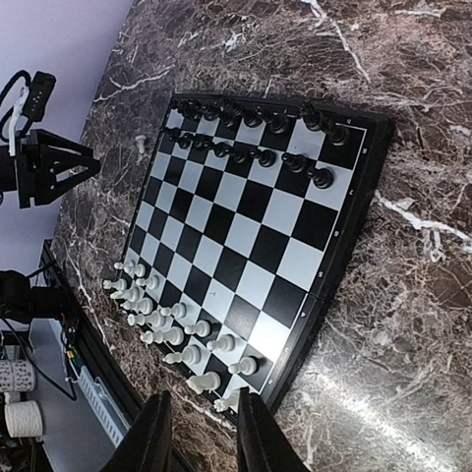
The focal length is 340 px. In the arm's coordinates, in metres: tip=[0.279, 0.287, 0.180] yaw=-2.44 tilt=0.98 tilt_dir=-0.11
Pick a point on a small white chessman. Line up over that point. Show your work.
Small white chessman: at (191, 354)
Spot straight below the gripper: (376, 342)
Error right in the picture ≈ -0.170 m
Error up in the picture ≈ -0.016 m
Picture right, in the arm's axes = (cos(yaw), sin(yaw)) = (cos(-2.44), sin(-2.44)) = (-0.764, -0.645)
Picture up, in the arm's axes = (-sin(yaw), cos(yaw)) = (0.645, -0.764)
Move = error right × picture right + error up × picture up = -0.170 × (-0.764, -0.645) + (-0.016) × (0.645, -0.764) = (0.120, 0.122) m
Goal = tip + move = (0.279, 0.287) + (0.120, 0.122) = (0.399, 0.409) m
Distance to move = √(0.120² + 0.122²) = 0.171 m
Lined up already (within 0.02 m)? 0.171 ≥ 0.02, so no
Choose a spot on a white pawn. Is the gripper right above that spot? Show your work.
White pawn: at (246, 366)
Spot straight below the gripper: (376, 342)
Error right in the picture ≈ -0.103 m
Error up in the picture ≈ -0.020 m
Picture right, in the arm's axes = (cos(yaw), sin(yaw)) = (cos(-2.44), sin(-2.44)) = (-0.764, -0.645)
Picture up, in the arm's axes = (-sin(yaw), cos(yaw)) = (0.645, -0.764)
Move = error right × picture right + error up × picture up = -0.103 × (-0.764, -0.645) + (-0.020) × (0.645, -0.764) = (0.066, 0.082) m
Goal = tip + move = (0.279, 0.287) + (0.066, 0.082) = (0.345, 0.369) m
Distance to move = √(0.066² + 0.082²) = 0.105 m
Lined up (within 0.02 m)? 0.105 ≥ 0.02, so no
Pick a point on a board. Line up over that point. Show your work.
Board: at (248, 245)
Spot straight below the gripper: (376, 342)
Error right in the picture ≈ -0.103 m
Error up in the picture ≈ 0.082 m
Picture right, in the arm's axes = (cos(yaw), sin(yaw)) = (cos(-2.44), sin(-2.44)) = (-0.764, -0.645)
Picture up, in the arm's axes = (-sin(yaw), cos(yaw)) = (0.645, -0.764)
Move = error right × picture right + error up × picture up = -0.103 × (-0.764, -0.645) + 0.082 × (0.645, -0.764) = (0.132, 0.004) m
Goal = tip + move = (0.279, 0.287) + (0.132, 0.004) = (0.411, 0.291) m
Distance to move = √(0.132² + 0.004²) = 0.132 m
Lined up already (within 0.02 m)? 0.132 ≥ 0.02, so no
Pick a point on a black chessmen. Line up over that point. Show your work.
Black chessmen: at (294, 161)
Spot straight below the gripper: (376, 342)
Error right in the picture ≈ -0.043 m
Error up in the picture ≈ 0.136 m
Picture right, in the arm's axes = (cos(yaw), sin(yaw)) = (cos(-2.44), sin(-2.44)) = (-0.764, -0.645)
Picture up, in the arm's axes = (-sin(yaw), cos(yaw)) = (0.645, -0.764)
Move = error right × picture right + error up × picture up = -0.043 × (-0.764, -0.645) + 0.136 × (0.645, -0.764) = (0.121, -0.076) m
Goal = tip + move = (0.279, 0.287) + (0.121, -0.076) = (0.400, 0.211) m
Distance to move = √(0.121² + (-0.076)²) = 0.143 m
Lined up already (within 0.02 m)? 0.143 ≥ 0.02, so no
